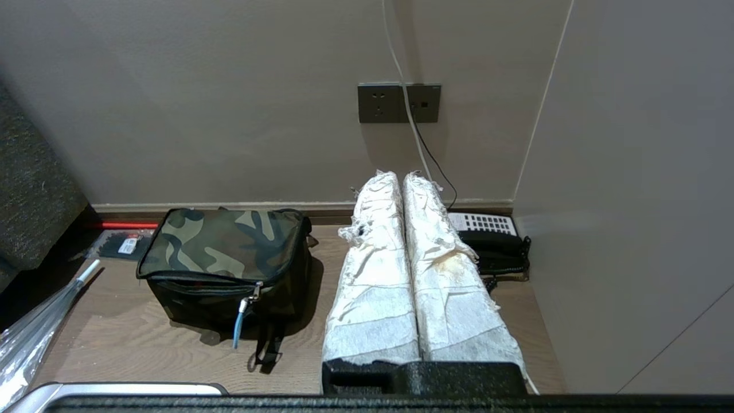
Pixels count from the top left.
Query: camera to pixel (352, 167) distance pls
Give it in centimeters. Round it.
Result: Around 93cm.
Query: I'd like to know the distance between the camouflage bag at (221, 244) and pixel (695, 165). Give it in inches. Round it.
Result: Somewhere around 30in.
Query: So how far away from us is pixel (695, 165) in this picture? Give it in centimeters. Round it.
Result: I'd estimate 41cm.
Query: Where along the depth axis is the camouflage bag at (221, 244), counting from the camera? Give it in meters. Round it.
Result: Its depth is about 0.77m.
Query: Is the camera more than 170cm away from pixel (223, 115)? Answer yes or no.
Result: no
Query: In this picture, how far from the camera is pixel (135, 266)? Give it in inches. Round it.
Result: I'd say 38in.
